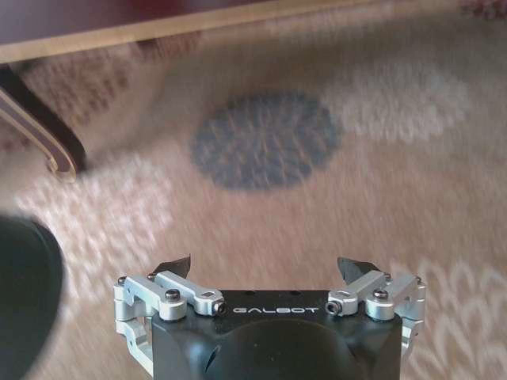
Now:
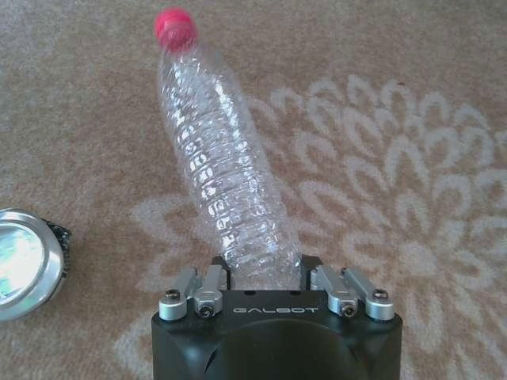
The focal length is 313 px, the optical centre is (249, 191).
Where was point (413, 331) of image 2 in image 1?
out of view
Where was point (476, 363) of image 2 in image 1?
out of view
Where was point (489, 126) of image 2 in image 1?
out of view
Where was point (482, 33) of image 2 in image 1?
[485, 185]
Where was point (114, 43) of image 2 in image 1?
[225, 276]
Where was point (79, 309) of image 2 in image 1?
out of view
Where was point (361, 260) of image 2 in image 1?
out of view
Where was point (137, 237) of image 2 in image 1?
out of view
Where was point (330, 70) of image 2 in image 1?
[375, 261]
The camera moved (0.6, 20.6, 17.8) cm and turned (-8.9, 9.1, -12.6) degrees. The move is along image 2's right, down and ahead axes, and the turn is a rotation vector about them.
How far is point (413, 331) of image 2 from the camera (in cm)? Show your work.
In image 1: out of view, so can't triangulate
Depth: about 22.0 cm
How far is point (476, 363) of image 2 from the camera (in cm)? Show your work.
In image 1: out of view, so can't triangulate
Depth: about 21.4 cm
